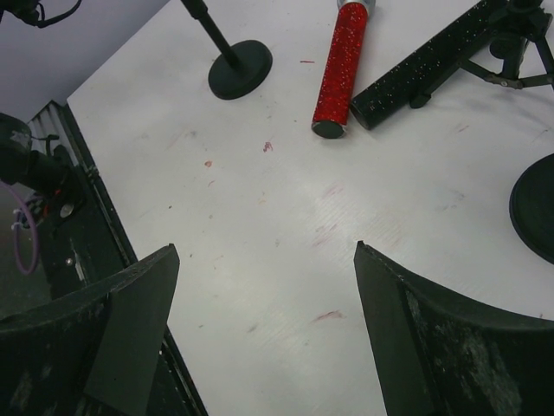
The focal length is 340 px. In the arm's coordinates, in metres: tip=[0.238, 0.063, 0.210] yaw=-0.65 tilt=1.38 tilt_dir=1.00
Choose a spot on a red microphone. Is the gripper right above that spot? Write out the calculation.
Red microphone: at (330, 120)
Going straight down, the gripper lands at: (357, 325)
Error right in the image: about 0.001 m
Error up in the image: about 0.213 m
Image right, in the arm's axes = (cos(yaw), sin(yaw)) = (cos(-0.65), sin(-0.65)) = (0.796, -0.605)
Image up, in the arm's axes = (-sin(yaw), cos(yaw)) = (0.605, 0.796)
Move = error right * image right + error up * image up = 0.001 * (0.796, -0.605) + 0.213 * (0.605, 0.796) = (0.130, 0.169) m
New position = tip + move = (0.238, 0.063) + (0.130, 0.169) = (0.368, 0.232) m
Distance to move = sqrt(0.130^2 + 0.169^2) = 0.213 m
Lined up (within 0.02 m)? 0.213 >= 0.02, so no
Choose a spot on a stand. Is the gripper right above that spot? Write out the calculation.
Stand: at (241, 68)
Going straight down, the gripper lands at: (357, 325)
Error right in the image: about -0.129 m
Error up in the image: about 0.382 m
Image right, in the arm's axes = (cos(yaw), sin(yaw)) = (cos(-0.65), sin(-0.65)) = (0.796, -0.605)
Image up, in the arm's axes = (-sin(yaw), cos(yaw)) = (0.605, 0.796)
Move = error right * image right + error up * image up = -0.129 * (0.796, -0.605) + 0.382 * (0.605, 0.796) = (0.128, 0.382) m
New position = tip + move = (0.238, 0.063) + (0.128, 0.382) = (0.366, 0.445) m
Distance to move = sqrt(0.128^2 + 0.382^2) = 0.403 m
Lined up (within 0.02 m)? 0.403 >= 0.02, so no
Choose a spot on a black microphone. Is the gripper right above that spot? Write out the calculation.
Black microphone: at (420, 74)
Going straight down, the gripper lands at: (357, 325)
Error right in the image: about 0.103 m
Error up in the image: about 0.245 m
Image right, in the arm's axes = (cos(yaw), sin(yaw)) = (cos(-0.65), sin(-0.65)) = (0.796, -0.605)
Image up, in the arm's axes = (-sin(yaw), cos(yaw)) = (0.605, 0.796)
Move = error right * image right + error up * image up = 0.103 * (0.796, -0.605) + 0.245 * (0.605, 0.796) = (0.230, 0.133) m
New position = tip + move = (0.238, 0.063) + (0.230, 0.133) = (0.468, 0.196) m
Distance to move = sqrt(0.230^2 + 0.133^2) = 0.266 m
Lined up (within 0.02 m)? 0.266 >= 0.02, so no
